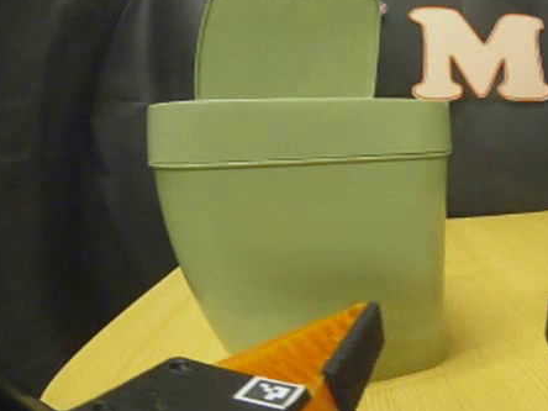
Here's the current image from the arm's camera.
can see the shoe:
No
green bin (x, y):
(300, 225)
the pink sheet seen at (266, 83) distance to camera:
Not in the image
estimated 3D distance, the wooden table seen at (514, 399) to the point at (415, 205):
20 cm
